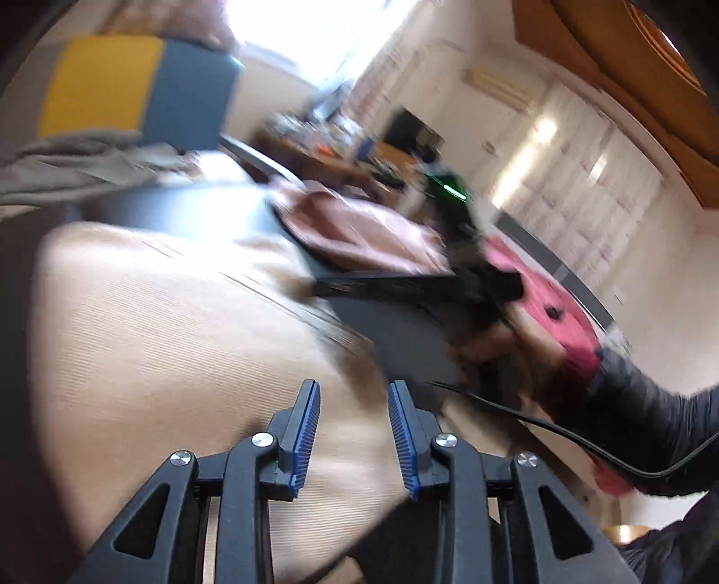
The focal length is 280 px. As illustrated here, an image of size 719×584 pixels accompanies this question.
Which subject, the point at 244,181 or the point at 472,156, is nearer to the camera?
the point at 244,181

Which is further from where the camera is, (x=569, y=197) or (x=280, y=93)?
(x=569, y=197)

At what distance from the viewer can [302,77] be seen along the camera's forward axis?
1146 mm

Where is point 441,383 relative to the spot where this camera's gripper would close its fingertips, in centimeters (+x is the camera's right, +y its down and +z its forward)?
(10.4, 4.8, 17.7)

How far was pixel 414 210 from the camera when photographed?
2624 millimetres

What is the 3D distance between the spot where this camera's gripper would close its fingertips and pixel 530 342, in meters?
0.156

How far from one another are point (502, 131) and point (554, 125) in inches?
26.02

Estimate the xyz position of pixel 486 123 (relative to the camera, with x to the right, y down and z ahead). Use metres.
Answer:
(1.503, -2.131, 2.304)

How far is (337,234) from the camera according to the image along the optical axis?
47.1 centimetres

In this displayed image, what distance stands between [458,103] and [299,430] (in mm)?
3543

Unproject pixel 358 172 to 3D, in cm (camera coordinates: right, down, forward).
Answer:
(2.9, -78.1, 140.6)

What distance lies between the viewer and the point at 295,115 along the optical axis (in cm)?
132.1

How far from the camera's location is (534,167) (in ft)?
7.253

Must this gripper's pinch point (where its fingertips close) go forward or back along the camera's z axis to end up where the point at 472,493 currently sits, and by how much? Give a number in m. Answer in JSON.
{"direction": "back", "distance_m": 0.064}

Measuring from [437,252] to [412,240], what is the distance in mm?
70

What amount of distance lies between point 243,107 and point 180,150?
2.147 feet

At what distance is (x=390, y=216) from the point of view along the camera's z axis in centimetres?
58.5

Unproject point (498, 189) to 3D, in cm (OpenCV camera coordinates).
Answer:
(159.7, -135.6, 253.4)

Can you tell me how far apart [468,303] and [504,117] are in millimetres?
3348

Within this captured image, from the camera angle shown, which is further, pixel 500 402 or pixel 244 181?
pixel 244 181

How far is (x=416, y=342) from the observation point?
350 mm

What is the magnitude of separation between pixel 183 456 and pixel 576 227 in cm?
335.2

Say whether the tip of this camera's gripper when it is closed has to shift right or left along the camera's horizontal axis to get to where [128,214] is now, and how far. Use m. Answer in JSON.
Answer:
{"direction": "left", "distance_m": 0.316}

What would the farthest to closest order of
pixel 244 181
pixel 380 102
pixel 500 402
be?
pixel 380 102, pixel 244 181, pixel 500 402

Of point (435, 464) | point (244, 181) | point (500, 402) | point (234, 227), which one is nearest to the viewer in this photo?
point (435, 464)

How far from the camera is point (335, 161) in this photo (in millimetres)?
1296

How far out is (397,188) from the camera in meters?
1.891
